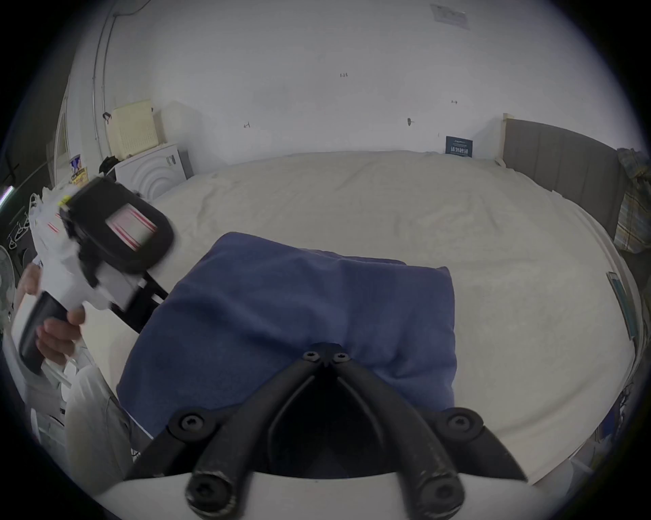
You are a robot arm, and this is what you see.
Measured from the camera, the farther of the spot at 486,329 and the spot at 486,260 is the spot at 486,260.
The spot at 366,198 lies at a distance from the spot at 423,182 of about 177 mm.
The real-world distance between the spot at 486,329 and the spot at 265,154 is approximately 1328 mm.
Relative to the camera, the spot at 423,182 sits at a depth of 390 mm.
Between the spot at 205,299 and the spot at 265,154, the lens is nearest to the spot at 205,299.
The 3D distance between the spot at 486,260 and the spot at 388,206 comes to 176 mm.
